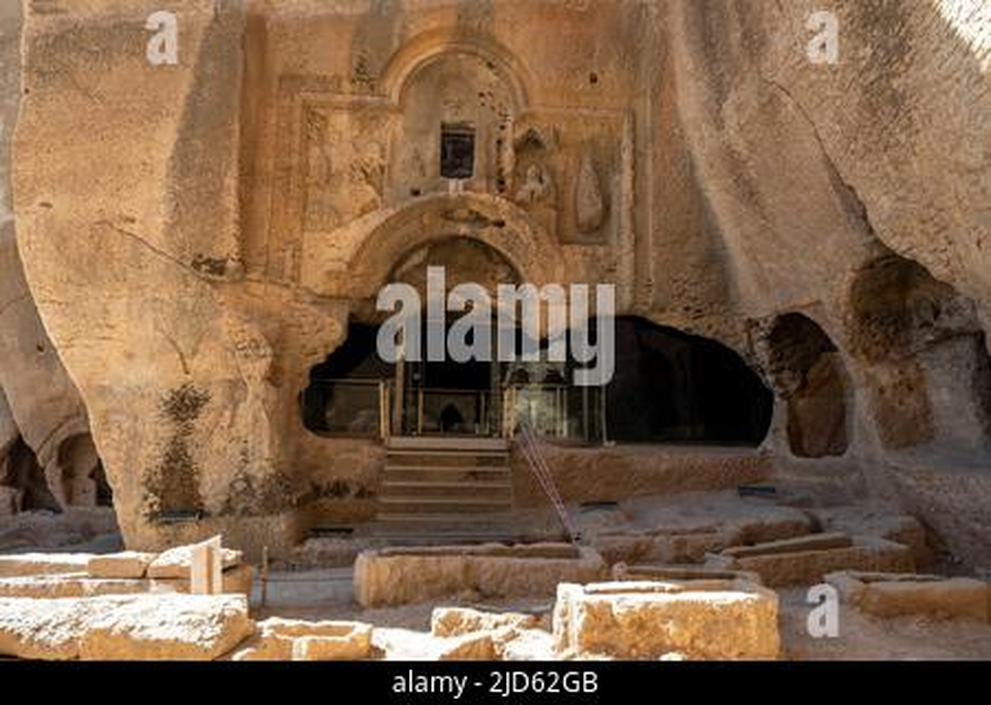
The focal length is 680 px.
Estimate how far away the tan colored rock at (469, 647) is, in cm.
370.1
